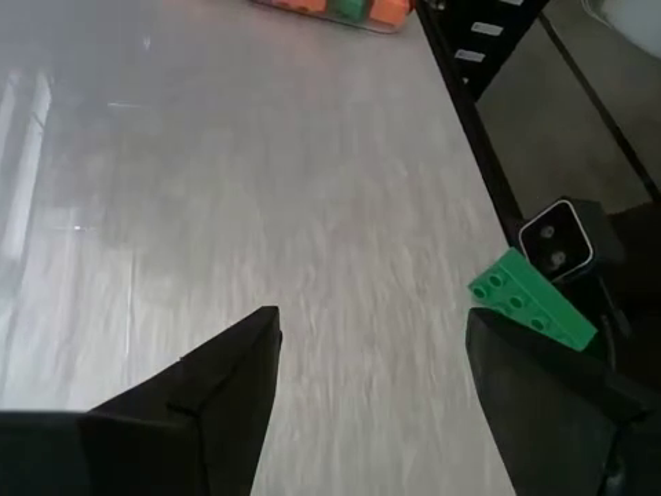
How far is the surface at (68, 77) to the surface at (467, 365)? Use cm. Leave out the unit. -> 30.0
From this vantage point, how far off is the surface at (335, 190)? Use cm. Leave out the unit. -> 29.1
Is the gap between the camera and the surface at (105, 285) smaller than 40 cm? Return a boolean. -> true
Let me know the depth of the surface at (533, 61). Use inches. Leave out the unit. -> 79.9
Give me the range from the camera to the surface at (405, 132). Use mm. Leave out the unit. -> 343
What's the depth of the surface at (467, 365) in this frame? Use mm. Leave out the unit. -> 251
